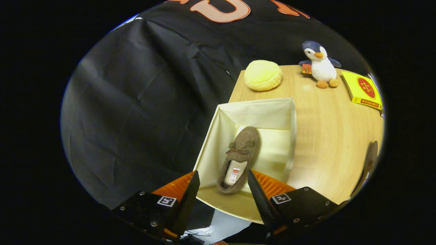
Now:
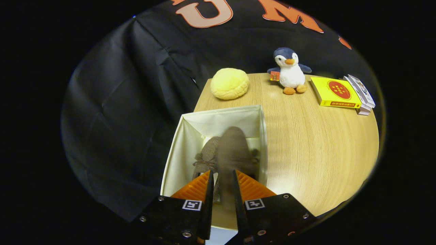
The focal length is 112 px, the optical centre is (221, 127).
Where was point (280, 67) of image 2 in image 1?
[311, 60]
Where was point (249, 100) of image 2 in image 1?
[282, 92]
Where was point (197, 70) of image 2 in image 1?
[229, 62]
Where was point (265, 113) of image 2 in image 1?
[299, 106]
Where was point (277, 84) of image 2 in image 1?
[310, 77]
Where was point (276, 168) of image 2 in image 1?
[304, 162]
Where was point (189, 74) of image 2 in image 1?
[222, 66]
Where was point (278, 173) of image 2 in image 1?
[304, 168]
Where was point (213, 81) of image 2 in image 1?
[246, 73]
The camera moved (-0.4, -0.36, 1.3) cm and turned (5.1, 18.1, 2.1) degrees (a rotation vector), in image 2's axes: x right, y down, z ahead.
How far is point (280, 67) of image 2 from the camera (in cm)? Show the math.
Same point in image 1: (311, 60)
Lens distortion: too large to triangulate
Depth ≈ 33.7 cm
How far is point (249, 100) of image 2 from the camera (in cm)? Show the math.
Same point in image 1: (282, 92)
Lens distortion: too large to triangulate
Depth ≈ 44.5 cm
